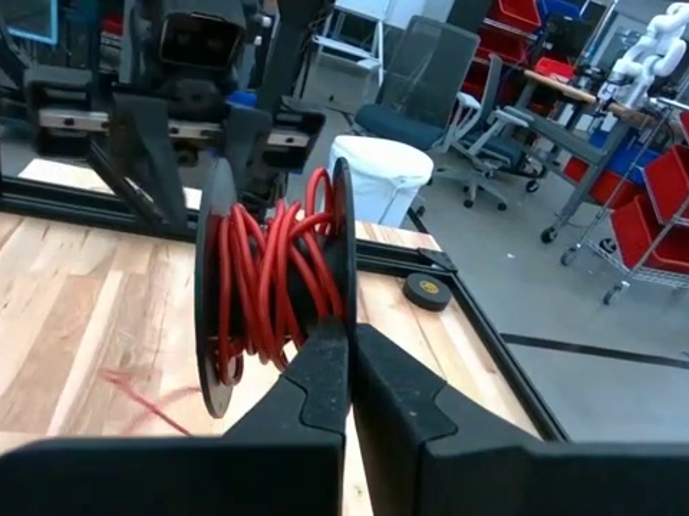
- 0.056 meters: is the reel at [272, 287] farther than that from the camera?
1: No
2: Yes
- 2
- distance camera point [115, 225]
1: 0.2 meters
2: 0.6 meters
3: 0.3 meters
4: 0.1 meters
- 2
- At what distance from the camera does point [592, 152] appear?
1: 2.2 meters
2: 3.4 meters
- 2
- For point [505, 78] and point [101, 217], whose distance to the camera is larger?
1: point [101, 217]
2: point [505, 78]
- 2
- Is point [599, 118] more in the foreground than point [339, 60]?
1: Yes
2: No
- 1
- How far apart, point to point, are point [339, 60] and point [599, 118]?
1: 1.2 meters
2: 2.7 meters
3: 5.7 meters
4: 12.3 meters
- 2
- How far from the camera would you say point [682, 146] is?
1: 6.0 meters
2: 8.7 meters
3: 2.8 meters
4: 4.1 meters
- 3
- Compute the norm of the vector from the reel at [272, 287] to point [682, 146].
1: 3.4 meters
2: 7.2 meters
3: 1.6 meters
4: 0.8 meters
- 1
